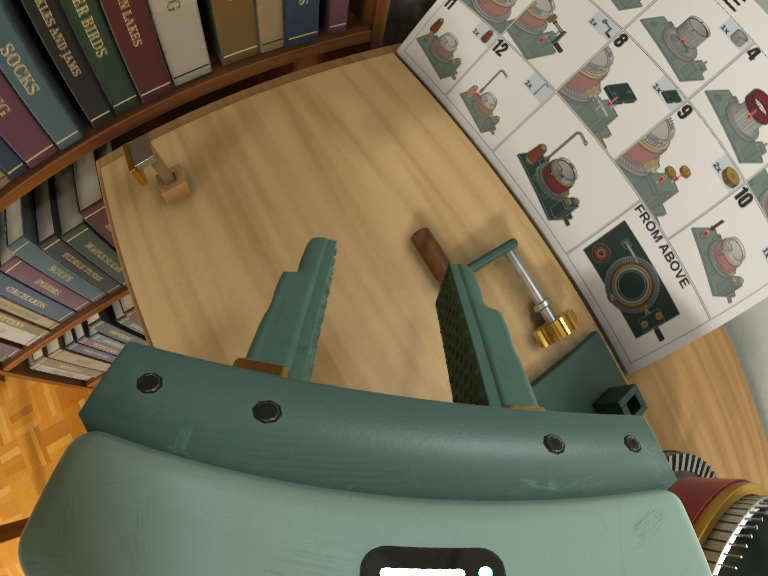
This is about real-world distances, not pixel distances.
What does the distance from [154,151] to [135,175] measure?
0.074ft

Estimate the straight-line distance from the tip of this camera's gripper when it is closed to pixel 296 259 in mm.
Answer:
158

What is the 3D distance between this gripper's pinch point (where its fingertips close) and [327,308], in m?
0.14

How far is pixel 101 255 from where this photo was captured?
47.9 centimetres

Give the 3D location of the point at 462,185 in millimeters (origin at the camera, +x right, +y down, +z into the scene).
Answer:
(70, -92, 338)

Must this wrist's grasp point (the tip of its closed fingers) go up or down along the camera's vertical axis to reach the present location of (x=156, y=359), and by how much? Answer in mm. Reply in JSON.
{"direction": "down", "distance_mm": 18}

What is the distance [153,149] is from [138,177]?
0.075 feet

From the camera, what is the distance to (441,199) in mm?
330

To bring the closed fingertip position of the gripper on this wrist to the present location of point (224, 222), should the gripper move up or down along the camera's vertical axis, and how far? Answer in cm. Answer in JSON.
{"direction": "up", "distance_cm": 4.7}

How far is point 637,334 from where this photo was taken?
300 mm

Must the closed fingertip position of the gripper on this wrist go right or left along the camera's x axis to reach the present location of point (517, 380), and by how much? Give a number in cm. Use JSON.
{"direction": "right", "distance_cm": 3.3}

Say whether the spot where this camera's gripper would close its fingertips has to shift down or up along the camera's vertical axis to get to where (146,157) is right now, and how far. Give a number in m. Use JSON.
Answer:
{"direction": "up", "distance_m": 0.085}

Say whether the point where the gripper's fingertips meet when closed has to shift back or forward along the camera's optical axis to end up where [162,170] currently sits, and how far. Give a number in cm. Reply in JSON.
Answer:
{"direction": "forward", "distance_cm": 10.6}

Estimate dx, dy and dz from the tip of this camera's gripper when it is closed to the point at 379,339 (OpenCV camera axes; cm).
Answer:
(-0.5, 4.4, 13.2)

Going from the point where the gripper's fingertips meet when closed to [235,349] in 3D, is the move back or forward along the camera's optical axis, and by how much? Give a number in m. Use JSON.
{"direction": "forward", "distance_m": 0.114}

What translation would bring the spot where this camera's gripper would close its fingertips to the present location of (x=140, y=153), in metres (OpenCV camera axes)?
(-0.173, -0.089, 0.074)

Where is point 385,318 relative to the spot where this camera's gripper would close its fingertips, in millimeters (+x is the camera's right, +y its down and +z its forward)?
(-1, 29, 138)

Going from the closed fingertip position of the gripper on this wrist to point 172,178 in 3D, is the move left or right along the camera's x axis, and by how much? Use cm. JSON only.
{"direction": "left", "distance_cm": 17.2}

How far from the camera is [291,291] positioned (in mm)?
109

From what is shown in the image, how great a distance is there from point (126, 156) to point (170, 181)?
2.07 inches
